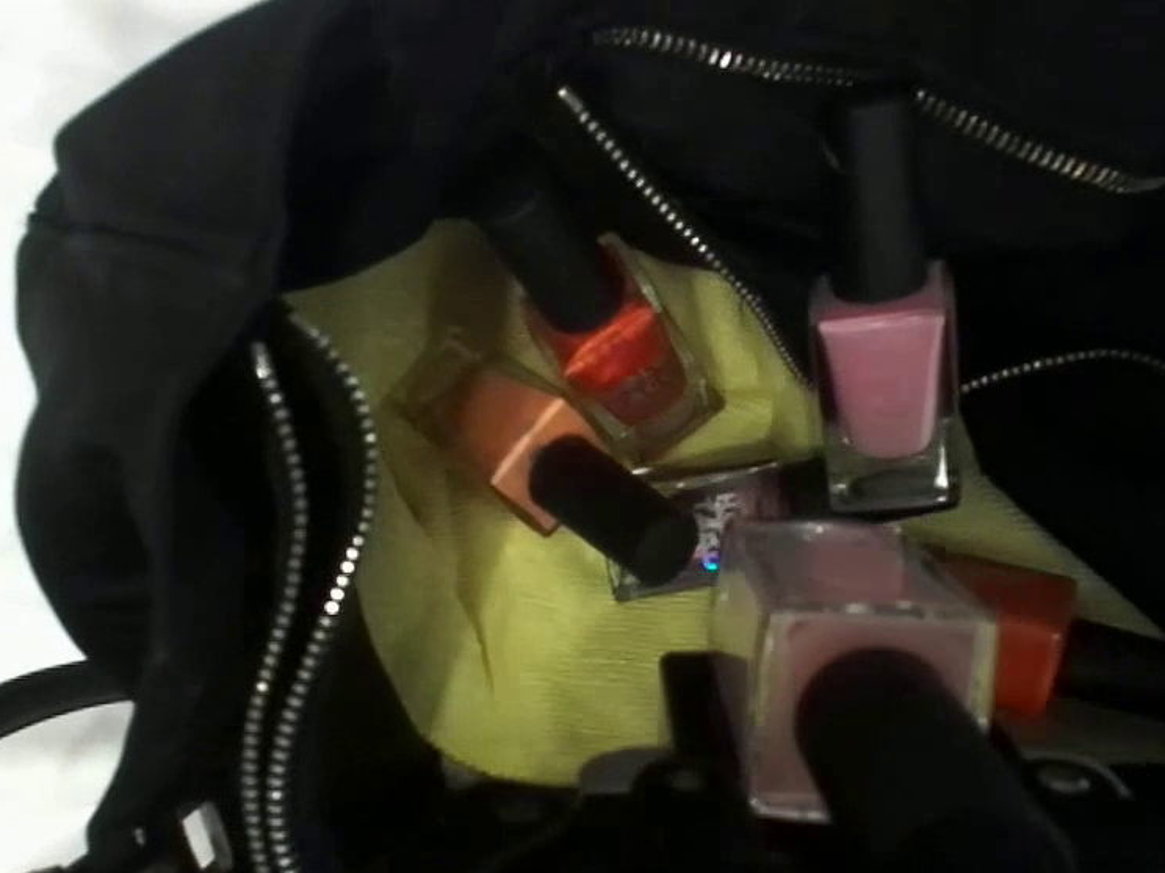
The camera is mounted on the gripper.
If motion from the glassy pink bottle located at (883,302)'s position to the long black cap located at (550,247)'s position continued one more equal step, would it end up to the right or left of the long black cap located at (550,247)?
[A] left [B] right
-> A
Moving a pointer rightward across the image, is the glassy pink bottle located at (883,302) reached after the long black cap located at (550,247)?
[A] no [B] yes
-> B
